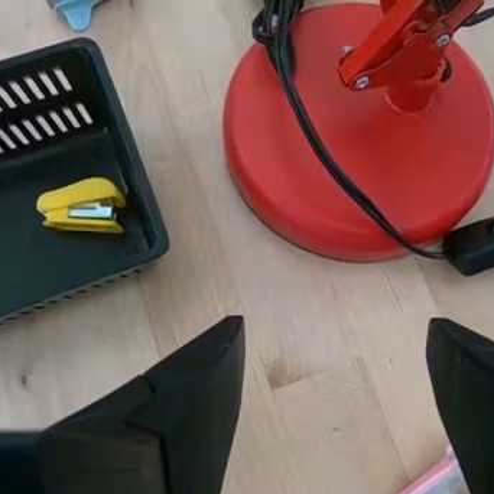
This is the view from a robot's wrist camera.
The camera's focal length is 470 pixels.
<question>Which direction and how far sideways to align the fingertips with the yellow stapler at (x=84, y=205)? No need to be exact.</question>
<answer>Left by 5 in.</answer>
<question>To get my fingers lined up with the pink stapler remover at (x=436, y=490), which way and how far do I move sideways? No need to be exact.</question>
<answer>Right by 2 in.</answer>
<question>Please estimate how far the yellow stapler at (x=84, y=205) lies ahead of the gripper tips along its pointing axis. No need to be exact.</question>
<answer>5 in.</answer>
<question>The pink stapler remover at (x=436, y=490): how far above or below the gripper axis, as the wrist camera sees it? No need to be exact.</question>
<answer>Down by 5 in.</answer>
<question>How far is the pink stapler remover at (x=436, y=490) beyond where the jaws currently end, along the gripper axis? No need to be exact.</question>
<answer>3 in.</answer>
